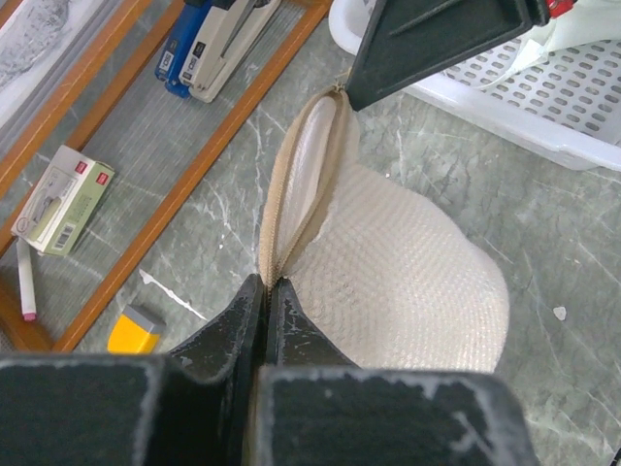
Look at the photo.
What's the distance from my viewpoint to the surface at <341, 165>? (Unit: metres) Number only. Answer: 0.179
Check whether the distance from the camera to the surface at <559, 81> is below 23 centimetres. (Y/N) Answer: N
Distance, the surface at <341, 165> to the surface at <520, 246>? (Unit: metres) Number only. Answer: 0.242
